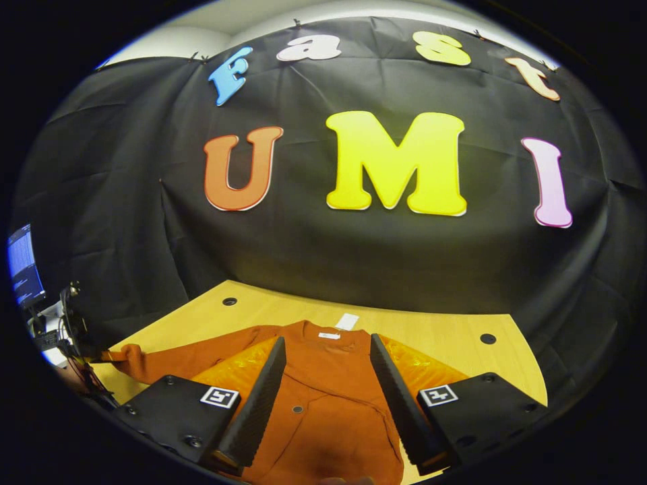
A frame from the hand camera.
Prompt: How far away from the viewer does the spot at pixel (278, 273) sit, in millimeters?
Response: 719 millimeters, roughly.

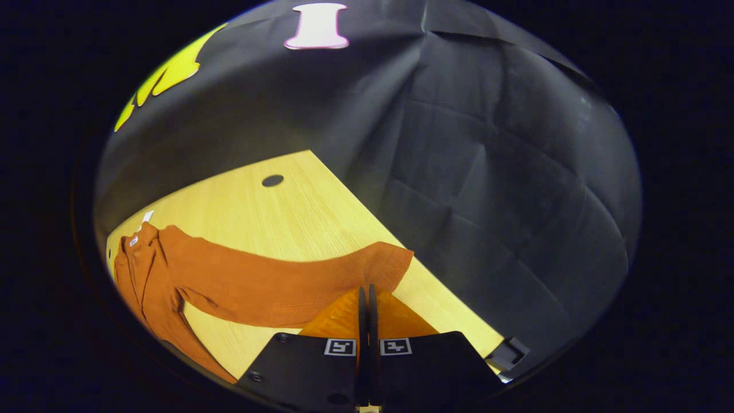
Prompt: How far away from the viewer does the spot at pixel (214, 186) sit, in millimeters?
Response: 353 millimeters, roughly.

